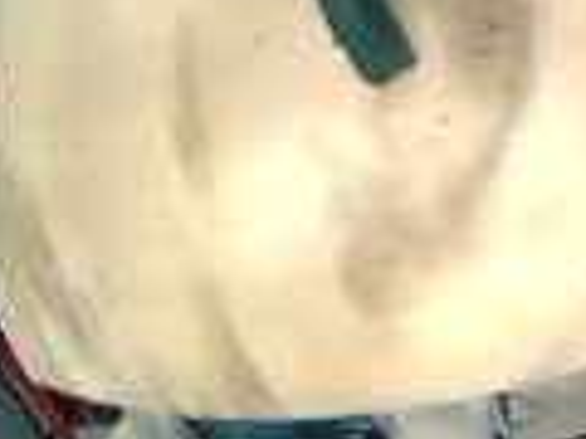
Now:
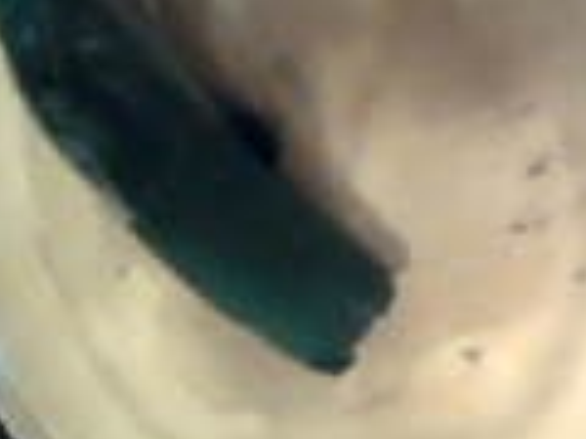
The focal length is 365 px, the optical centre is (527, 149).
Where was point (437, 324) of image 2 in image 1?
[425, 94]
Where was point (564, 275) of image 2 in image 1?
[498, 85]
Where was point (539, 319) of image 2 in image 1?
[482, 107]
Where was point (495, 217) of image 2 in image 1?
[473, 46]
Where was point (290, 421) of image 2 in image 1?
[326, 154]
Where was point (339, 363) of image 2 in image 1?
[379, 78]
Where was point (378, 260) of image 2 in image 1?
[417, 53]
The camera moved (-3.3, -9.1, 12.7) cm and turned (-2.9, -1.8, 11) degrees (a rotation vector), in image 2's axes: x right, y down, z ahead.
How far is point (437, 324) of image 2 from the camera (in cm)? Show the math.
Same point in image 1: (425, 94)
Lens distortion: too large to triangulate
Depth by eye ≈ 10.8 cm
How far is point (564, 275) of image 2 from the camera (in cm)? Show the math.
Same point in image 1: (498, 85)
Lens distortion: small
Corrected for the turn = (498, 85) rotated by (2.9, 1.8, -11) degrees = (496, 72)
Shift in y = 72 - 275 = -203 px
Pixels from centre = 72 - 149 = -77 px
Depth = (focal length * move down - pixels from centre * move ahead) / shift = (365 * (-9.1) - (-77) * 12.7) / (-203) = (-3321.5 - (-977.9)) / (-203) = -2343.6 / (-203) = 11.5 cm
